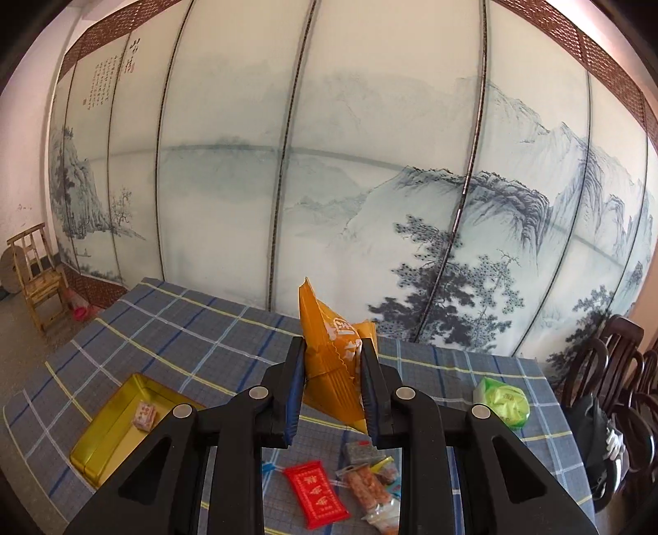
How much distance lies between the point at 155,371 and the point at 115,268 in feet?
3.564

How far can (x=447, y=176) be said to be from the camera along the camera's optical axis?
57.0 centimetres

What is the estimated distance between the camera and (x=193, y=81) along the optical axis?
542 millimetres

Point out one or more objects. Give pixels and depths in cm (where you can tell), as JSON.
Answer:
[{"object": "table", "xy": [197, 341], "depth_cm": 51.1}, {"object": "small grey packet", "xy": [362, 452], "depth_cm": 32.7}, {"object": "tin", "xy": [115, 419]}, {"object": "orange snack bag", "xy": [329, 362], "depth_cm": 10.4}, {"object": "green bag", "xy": [503, 401], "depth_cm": 39.8}, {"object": "red packet", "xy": [318, 494], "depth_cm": 26.5}]

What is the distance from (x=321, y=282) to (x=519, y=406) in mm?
645

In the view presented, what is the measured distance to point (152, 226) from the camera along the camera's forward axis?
804mm

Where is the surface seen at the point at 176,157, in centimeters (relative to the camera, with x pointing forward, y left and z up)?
(66.5, 51.8, 40.8)

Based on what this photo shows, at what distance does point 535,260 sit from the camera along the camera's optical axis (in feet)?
2.089

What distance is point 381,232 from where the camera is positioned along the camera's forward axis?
0.672 metres

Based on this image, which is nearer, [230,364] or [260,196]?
[230,364]

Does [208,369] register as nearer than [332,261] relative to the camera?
Yes

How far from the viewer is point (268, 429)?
63mm

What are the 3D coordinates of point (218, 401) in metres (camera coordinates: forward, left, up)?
(0.392, 0.203, -0.224)

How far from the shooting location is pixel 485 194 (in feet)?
1.859

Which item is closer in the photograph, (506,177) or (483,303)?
(506,177)

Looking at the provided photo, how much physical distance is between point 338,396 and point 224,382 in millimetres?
420

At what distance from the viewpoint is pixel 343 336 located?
0.112 meters

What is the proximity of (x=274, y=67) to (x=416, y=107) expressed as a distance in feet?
1.335
